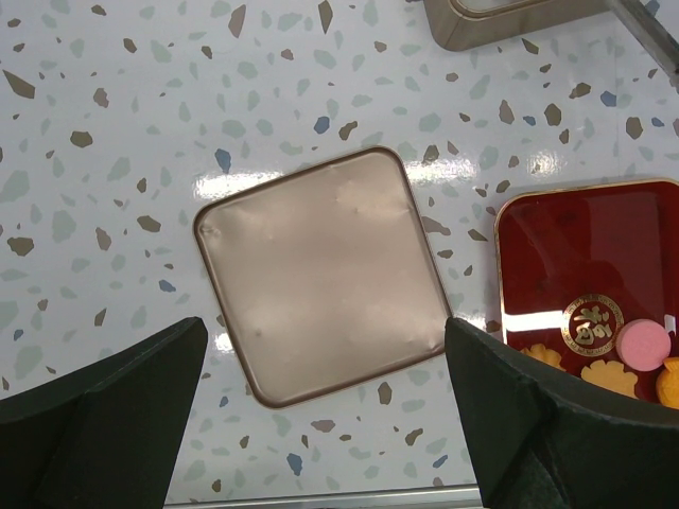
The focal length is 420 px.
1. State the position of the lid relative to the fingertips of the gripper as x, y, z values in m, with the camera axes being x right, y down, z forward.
(-0.011, -0.011, 0.208)
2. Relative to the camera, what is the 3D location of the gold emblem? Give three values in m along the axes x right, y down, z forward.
(0.215, 0.059, 0.358)
